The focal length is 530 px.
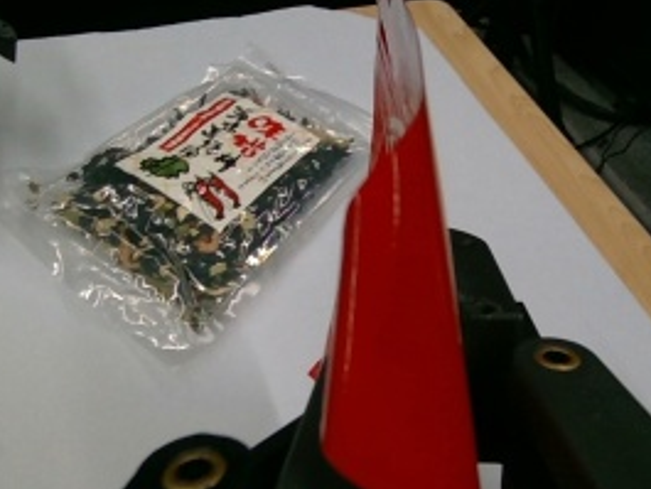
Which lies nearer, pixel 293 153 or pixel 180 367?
pixel 180 367

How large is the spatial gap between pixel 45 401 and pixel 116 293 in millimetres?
74

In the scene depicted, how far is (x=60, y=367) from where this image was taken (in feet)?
1.122

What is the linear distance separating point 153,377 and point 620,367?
0.309 m

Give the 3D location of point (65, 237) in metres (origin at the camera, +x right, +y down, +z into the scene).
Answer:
(-0.176, -0.005, 0.384)

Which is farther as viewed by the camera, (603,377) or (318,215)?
(318,215)

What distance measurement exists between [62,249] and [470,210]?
301 mm

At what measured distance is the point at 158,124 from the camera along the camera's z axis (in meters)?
0.445

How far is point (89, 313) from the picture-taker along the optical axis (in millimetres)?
363

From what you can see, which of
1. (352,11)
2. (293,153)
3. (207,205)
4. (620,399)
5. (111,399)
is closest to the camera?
(620,399)

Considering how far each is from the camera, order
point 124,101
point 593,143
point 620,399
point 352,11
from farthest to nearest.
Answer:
point 593,143 > point 352,11 > point 124,101 > point 620,399

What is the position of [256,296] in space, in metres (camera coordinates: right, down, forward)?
(-0.046, 0.035, 0.375)

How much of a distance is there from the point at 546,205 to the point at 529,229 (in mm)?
35

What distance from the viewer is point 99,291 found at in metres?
0.367

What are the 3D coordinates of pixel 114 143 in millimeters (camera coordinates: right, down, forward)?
(-161, -78, 428)

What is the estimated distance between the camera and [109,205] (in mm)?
386

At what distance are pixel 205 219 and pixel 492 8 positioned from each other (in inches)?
54.22

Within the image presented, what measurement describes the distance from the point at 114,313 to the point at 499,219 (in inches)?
11.48

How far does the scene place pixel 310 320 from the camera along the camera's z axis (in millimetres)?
364

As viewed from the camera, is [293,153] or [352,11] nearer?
[293,153]

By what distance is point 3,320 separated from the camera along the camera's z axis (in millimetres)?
358

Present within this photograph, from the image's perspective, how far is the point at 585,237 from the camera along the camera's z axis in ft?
1.367

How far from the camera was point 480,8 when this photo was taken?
143.7 cm
